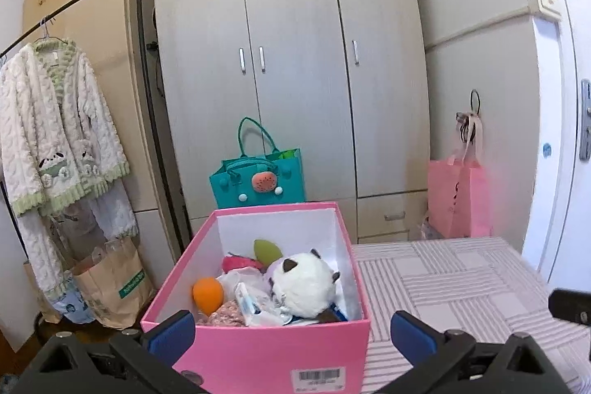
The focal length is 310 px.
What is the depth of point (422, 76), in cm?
104.0
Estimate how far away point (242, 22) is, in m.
0.916
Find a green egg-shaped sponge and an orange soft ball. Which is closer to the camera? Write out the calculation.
Green egg-shaped sponge: at (266, 252), depth ≈ 50.1 cm
Orange soft ball: at (207, 291), depth ≈ 37.7 cm
Compare the depths: 37.7 < 50.1
Closer: orange soft ball
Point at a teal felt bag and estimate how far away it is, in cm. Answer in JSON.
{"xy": [264, 180], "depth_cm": 96.5}
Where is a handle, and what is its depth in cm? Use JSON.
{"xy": [275, 150], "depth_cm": 112.2}
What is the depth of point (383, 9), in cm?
91.1
